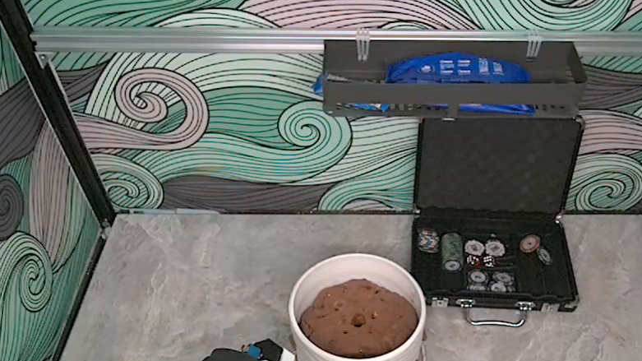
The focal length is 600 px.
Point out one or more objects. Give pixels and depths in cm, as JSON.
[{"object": "black poker chip case", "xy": [489, 234], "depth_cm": 118.5}]
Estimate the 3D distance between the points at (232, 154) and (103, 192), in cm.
28.9
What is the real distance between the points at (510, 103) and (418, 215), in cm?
34.2
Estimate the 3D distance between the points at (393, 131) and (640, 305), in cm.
55.8
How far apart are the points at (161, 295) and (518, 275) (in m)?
0.660
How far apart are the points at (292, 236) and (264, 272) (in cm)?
10.3
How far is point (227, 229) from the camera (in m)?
1.210
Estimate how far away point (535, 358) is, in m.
1.018
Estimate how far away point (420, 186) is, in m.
1.170
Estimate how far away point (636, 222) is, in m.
1.230
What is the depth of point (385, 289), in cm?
98.0
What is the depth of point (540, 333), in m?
1.054
